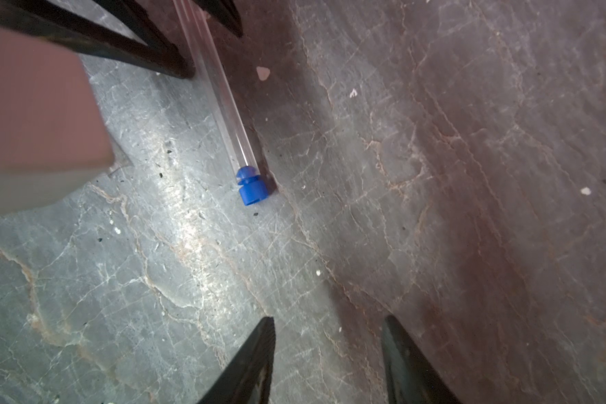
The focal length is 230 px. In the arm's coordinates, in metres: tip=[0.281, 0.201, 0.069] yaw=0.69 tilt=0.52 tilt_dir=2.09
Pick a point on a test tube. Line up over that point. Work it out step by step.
Test tube: pixel (209, 67)
Going straight down, the gripper lands at: (317, 290)
Offset right in the picture ≈ -0.072 m
Offset up in the picture ≈ 0.132 m
Picture right, in the arm's axes = (cos(yaw), sin(yaw)) = (cos(0.69), sin(0.69)) = (0.771, 0.637)
Picture up, in the arm's axes = (-sin(yaw), cos(yaw)) = (-0.637, 0.771)
Move = offset right × picture right + offset up × picture up = -0.072 × (0.771, 0.637) + 0.132 × (-0.637, 0.771) = (-0.140, 0.056) m
New position = tip + move = (0.281, 0.201) + (-0.140, 0.056) = (0.141, 0.257) m
Distance to move = √((-0.140)² + 0.056²) = 0.151 m
Lined up before moving (within 0.02 m)? 0.151 ≥ 0.02, so no
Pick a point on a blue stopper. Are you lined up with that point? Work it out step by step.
Blue stopper: pixel (254, 193)
Going straight down, the gripper lands at: (317, 290)
Offset right in the picture ≈ -0.040 m
Offset up in the picture ≈ 0.057 m
Picture right, in the arm's axes = (cos(yaw), sin(yaw)) = (cos(0.69), sin(0.69)) = (0.771, 0.637)
Picture up, in the arm's axes = (-sin(yaw), cos(yaw)) = (-0.637, 0.771)
Move = offset right × picture right + offset up × picture up = -0.040 × (0.771, 0.637) + 0.057 × (-0.637, 0.771) = (-0.067, 0.018) m
New position = tip + move = (0.281, 0.201) + (-0.067, 0.018) = (0.214, 0.219) m
Distance to move = √((-0.067)² + 0.018²) = 0.069 m
Lined up (within 0.02 m)? 0.069 ≥ 0.02, so no
